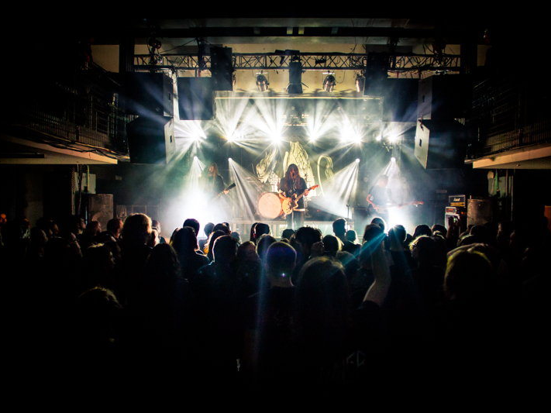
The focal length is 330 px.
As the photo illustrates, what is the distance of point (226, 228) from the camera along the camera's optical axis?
4.28 metres

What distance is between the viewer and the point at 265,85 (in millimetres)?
8590

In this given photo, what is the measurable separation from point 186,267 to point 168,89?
4542mm

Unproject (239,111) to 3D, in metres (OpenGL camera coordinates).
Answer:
(-1.24, 3.33, -11.56)

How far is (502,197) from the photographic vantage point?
7.16m

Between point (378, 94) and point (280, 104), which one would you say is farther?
point (280, 104)

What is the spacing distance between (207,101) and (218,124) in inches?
223

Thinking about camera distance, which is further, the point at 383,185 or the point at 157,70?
the point at 383,185

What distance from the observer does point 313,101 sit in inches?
432

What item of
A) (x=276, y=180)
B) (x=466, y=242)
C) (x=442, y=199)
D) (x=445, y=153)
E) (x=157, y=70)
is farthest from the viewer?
(x=276, y=180)

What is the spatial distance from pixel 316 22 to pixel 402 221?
6774mm

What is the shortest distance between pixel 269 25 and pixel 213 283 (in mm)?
6592

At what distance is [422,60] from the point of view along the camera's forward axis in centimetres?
861

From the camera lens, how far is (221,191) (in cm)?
1115

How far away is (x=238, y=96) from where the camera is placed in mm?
10704

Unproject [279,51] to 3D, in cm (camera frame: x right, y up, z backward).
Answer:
(8, 330, -704)

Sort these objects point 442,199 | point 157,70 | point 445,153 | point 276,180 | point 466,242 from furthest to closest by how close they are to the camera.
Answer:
point 276,180 > point 442,199 > point 157,70 > point 445,153 > point 466,242

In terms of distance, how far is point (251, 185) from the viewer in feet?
42.6

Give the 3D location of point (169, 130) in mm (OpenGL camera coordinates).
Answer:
(-1970, 1411, -6171)

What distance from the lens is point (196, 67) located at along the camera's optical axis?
299 inches

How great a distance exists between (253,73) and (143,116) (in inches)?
204

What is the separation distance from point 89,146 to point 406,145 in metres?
9.63

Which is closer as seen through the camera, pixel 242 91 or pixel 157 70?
pixel 157 70
